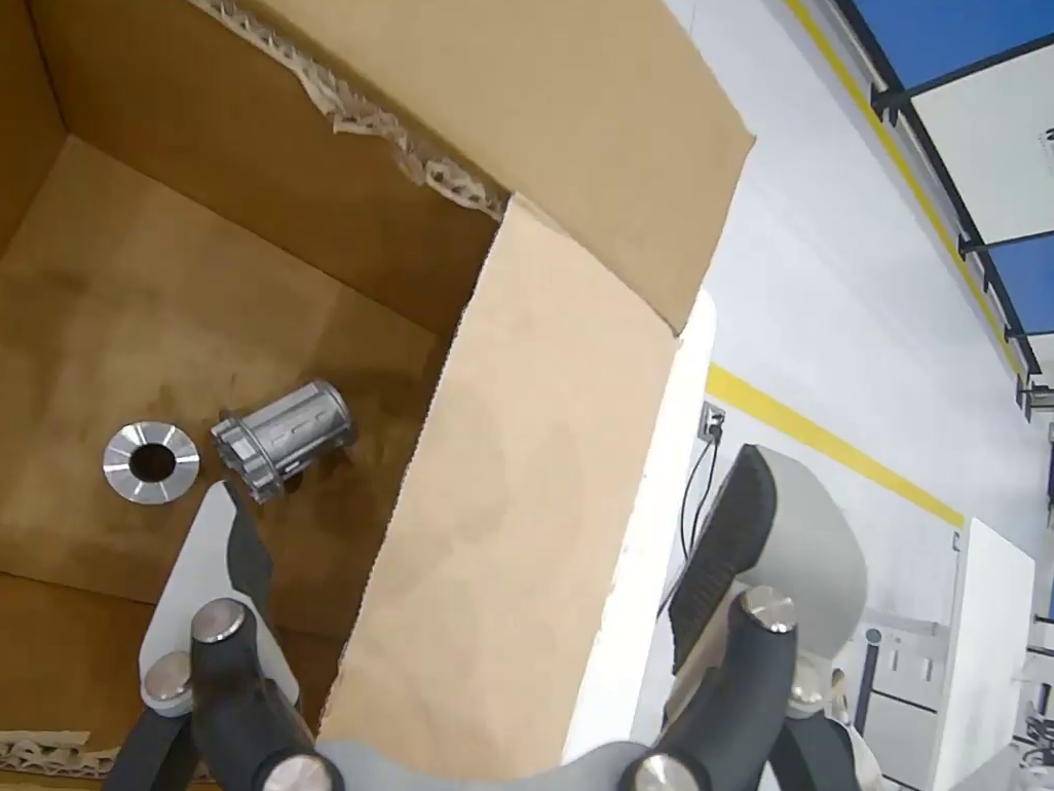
How wide must the gripper open to fit around the metal sleeve?
[1] 4.3 cm [2] 7.2 cm [3] 12.2 cm [4] 2.6 cm
-> 1
Range to the metal sleeve?
[1] 26.9 cm [2] 154.3 cm [3] 48.2 cm [4] 86.2 cm
-> 1
